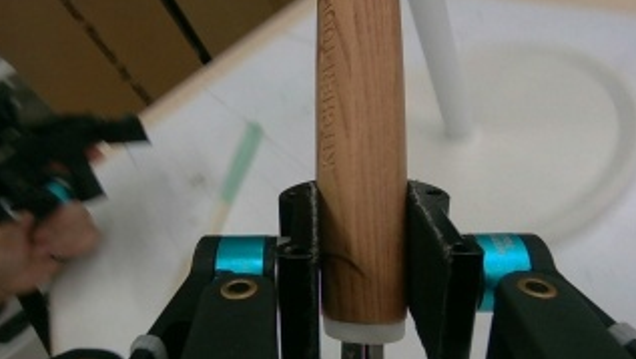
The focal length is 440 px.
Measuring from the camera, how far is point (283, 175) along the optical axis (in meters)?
0.374

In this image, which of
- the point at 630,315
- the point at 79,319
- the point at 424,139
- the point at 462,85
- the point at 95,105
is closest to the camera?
the point at 630,315

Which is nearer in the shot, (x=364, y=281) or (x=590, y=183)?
(x=364, y=281)

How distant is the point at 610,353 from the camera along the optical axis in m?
0.052

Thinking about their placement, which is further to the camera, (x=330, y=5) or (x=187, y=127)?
(x=187, y=127)

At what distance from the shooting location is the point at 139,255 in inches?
14.96

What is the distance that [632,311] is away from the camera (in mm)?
196

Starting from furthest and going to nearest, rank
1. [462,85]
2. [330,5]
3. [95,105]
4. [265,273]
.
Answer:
[95,105]
[462,85]
[330,5]
[265,273]

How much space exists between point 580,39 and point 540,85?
0.239 ft

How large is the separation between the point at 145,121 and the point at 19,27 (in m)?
1.473

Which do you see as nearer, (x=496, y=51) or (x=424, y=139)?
(x=424, y=139)

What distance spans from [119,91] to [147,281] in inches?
71.78

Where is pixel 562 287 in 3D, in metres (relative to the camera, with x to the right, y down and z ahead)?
(0.037, 0.016, 0.065)

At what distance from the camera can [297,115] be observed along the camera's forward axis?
434 mm

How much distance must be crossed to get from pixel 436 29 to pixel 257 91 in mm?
292

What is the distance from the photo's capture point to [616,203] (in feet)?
0.772

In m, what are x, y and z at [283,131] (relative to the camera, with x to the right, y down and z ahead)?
(-0.033, -0.046, 0.423)

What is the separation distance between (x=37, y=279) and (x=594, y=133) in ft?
1.456

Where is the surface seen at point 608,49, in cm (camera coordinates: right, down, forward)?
(21.2, -9.5, 32.2)

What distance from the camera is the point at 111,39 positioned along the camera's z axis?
6.045 feet

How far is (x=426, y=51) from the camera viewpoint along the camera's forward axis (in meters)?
0.263

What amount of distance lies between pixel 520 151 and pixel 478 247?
22.7cm

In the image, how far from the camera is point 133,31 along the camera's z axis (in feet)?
6.134
